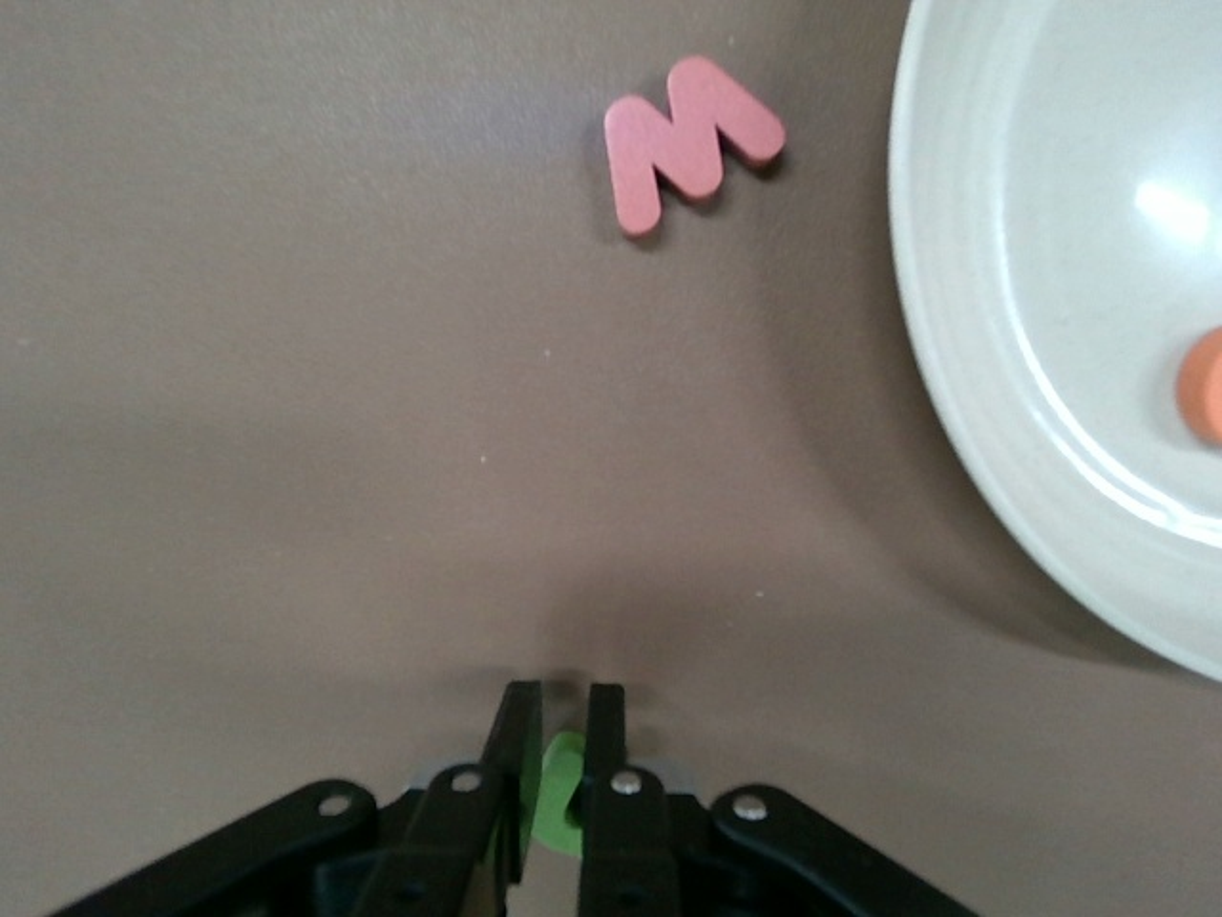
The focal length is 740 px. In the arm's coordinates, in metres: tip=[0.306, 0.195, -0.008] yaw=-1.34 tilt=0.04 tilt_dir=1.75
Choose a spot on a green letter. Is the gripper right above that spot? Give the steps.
Green letter: at (560, 795)
Where the gripper would land: (567, 727)
Error right in the image: about -0.001 m
Error up in the image: about -0.014 m
Image right, in the arm's axes = (cos(yaw), sin(yaw)) = (cos(-1.34), sin(-1.34)) = (0.229, -0.973)
Image up, in the arm's axes = (-sin(yaw), cos(yaw)) = (0.973, 0.229)
Move = error right * image right + error up * image up = -0.001 * (0.229, -0.973) + (-0.014) * (0.973, 0.229) = (-0.014, -0.002) m
Target = tip + move = (0.306, 0.195) + (-0.014, -0.002) = (0.292, 0.193) m
Distance to move = sqrt((-0.014)^2 + (-0.002)^2) = 0.014 m
Lined up (within 0.02 m)? 0.014 < 0.02, so yes
